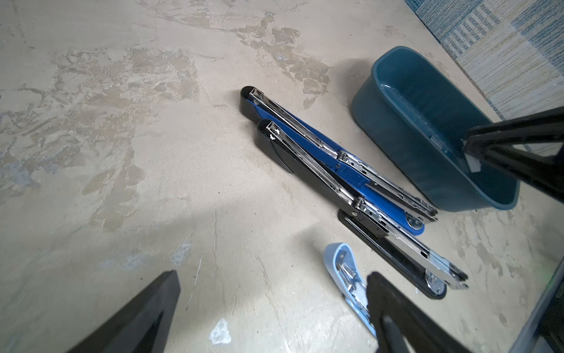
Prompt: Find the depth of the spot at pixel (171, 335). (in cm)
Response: Roughly 15.4 centimeters from the viewpoint.

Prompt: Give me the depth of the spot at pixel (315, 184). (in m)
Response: The spot at pixel (315, 184) sits about 0.226 meters away.

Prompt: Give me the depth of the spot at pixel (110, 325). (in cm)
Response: Somewhere near 6.2 centimeters.

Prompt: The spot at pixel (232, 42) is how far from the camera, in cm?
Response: I'd say 30.3 centimeters.

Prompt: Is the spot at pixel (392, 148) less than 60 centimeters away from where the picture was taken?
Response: yes

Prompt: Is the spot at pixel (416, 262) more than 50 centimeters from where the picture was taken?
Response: no

